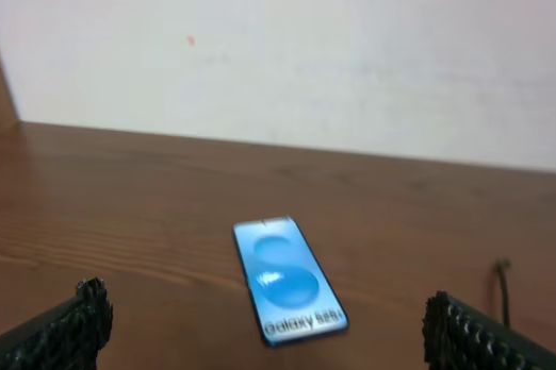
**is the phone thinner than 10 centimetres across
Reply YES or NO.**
YES.

